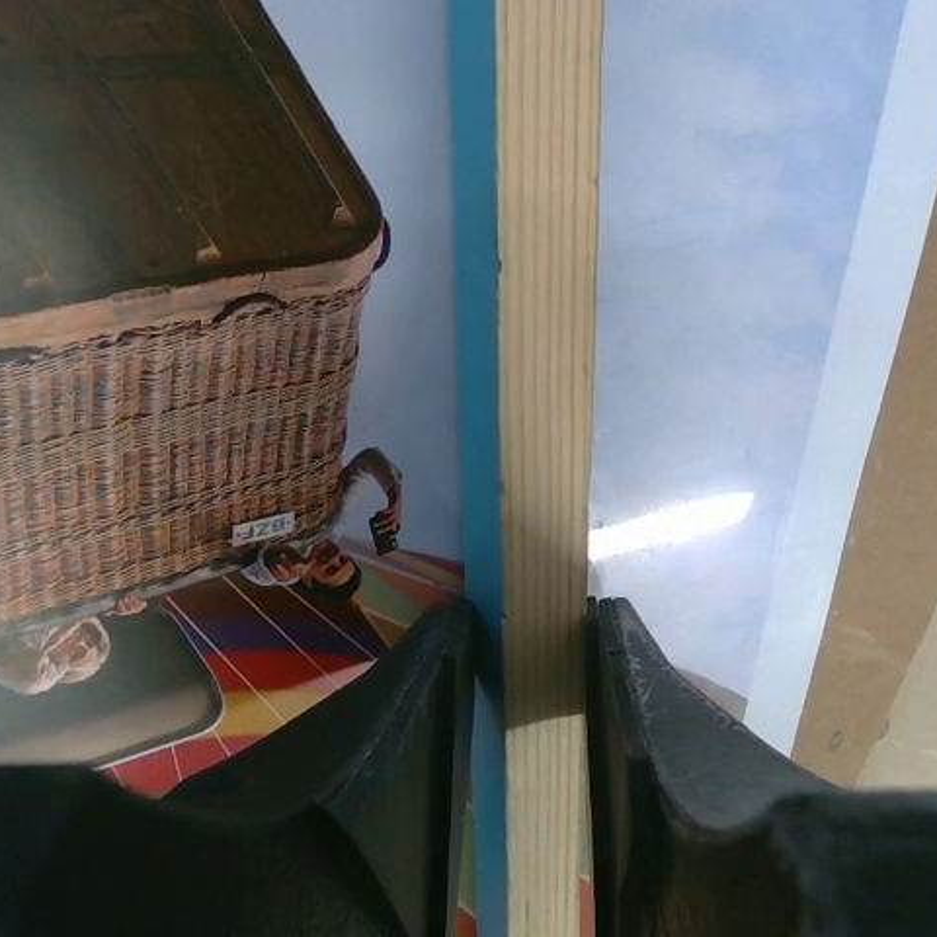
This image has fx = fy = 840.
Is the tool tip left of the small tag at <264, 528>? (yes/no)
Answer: no
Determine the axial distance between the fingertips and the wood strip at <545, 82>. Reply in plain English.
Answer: The remaining forward travel before the fingers are even with the wood strip at <545, 82> is 3 cm.
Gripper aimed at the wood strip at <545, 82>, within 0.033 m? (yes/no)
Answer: no
